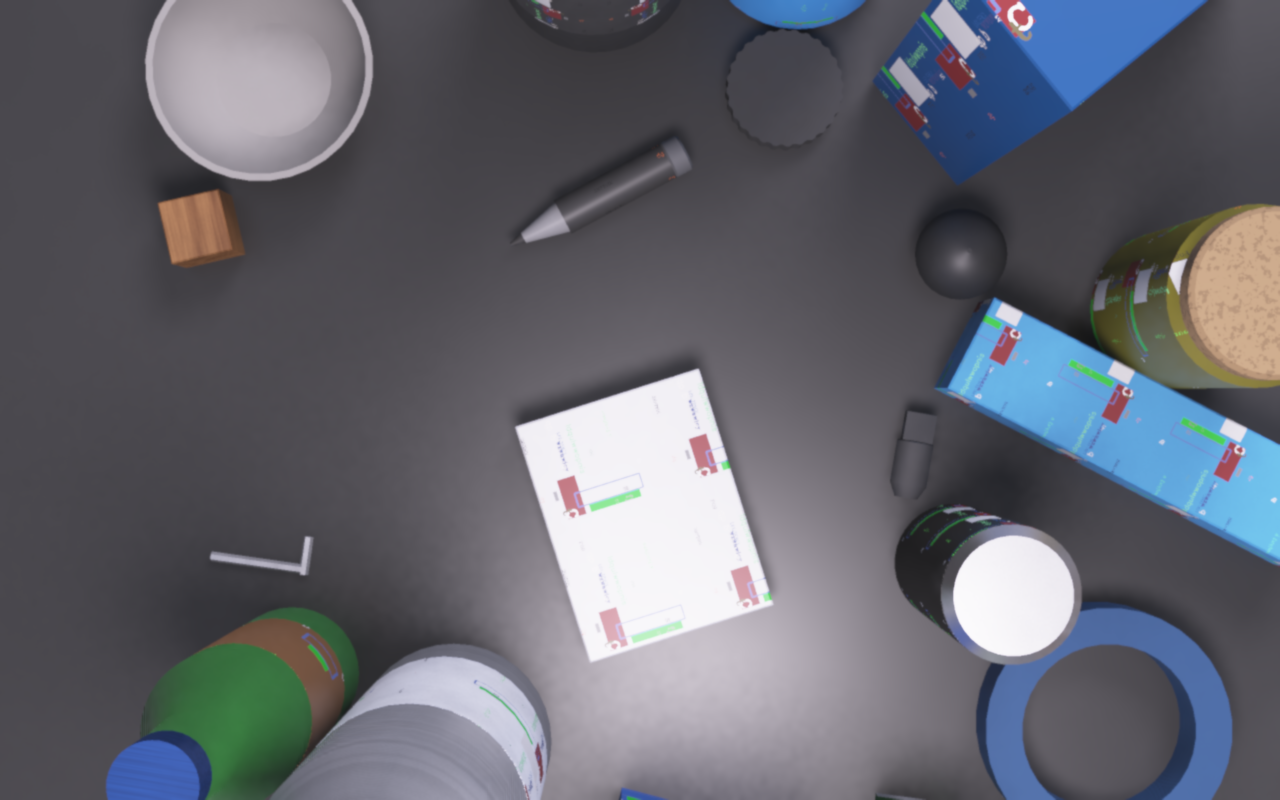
(1) The plug located at column 913, row 455 to the bowl located at column 259, row 81, how far?
Solution: About 33.5 centimeters
(2) So which is further, the block located at column 201, row 228 or the can located at column 989, row 582?
Solution: The block
(3) In three-dimensional space, how far apart are the spot at pixel column 361, row 785 and the block located at column 201, row 228?
Solution: About 31.2 centimeters
(4) Give the depth of the spot at pixel column 929, row 106 relative to the camera.
Solution: About 75.0 centimeters
(5) Of the spot at pixel column 445, row 148 and the spot at pixel column 520, row 787, which has the smaller depth?
Solution: The spot at pixel column 520, row 787
(6) What distance is the bowl located at column 259, row 81 from the camera at?
Solution: About 80.3 centimeters
(7) How distant is the can located at column 989, row 582 from the spot at pixel column 929, row 106?
Solution: About 20.6 centimeters
